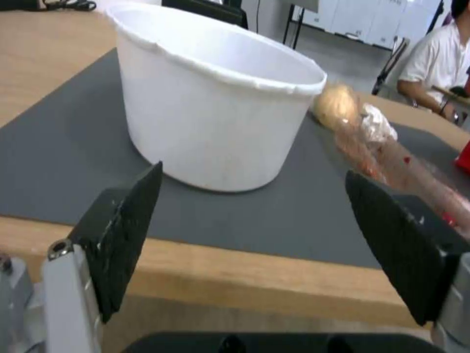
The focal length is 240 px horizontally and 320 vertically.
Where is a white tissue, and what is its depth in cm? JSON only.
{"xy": [376, 126], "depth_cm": 44.3}
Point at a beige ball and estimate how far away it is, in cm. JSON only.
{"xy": [337, 106], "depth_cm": 41.4}
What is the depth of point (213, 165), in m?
0.203
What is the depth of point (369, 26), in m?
2.639
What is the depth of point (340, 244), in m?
0.218
